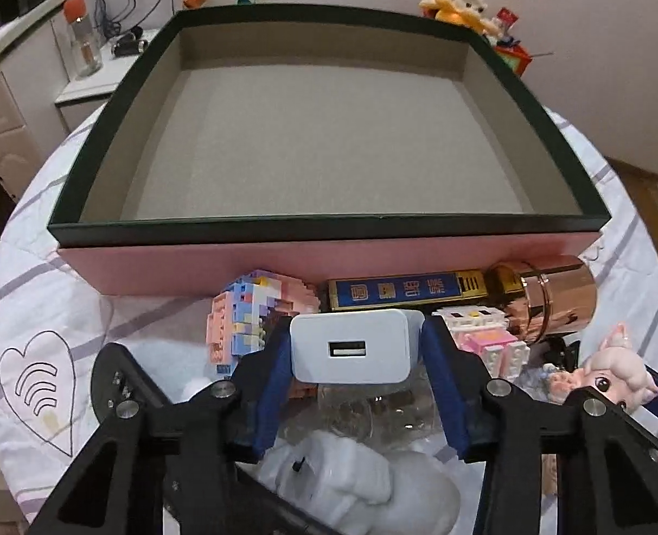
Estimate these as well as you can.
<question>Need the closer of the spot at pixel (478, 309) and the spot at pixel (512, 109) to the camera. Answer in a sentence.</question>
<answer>Pretty sure it's the spot at pixel (478, 309).</answer>
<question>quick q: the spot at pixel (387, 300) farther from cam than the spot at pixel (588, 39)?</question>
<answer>No</answer>
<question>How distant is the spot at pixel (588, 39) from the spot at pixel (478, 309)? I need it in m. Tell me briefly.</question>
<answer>Close to 1.509 metres.</answer>
